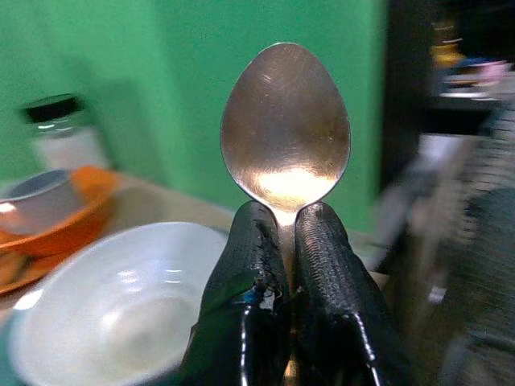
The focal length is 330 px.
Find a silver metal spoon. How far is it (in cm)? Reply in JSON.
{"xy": [285, 120], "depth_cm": 10.7}
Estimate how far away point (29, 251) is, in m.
0.35
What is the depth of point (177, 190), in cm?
48.9
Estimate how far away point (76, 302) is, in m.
0.26
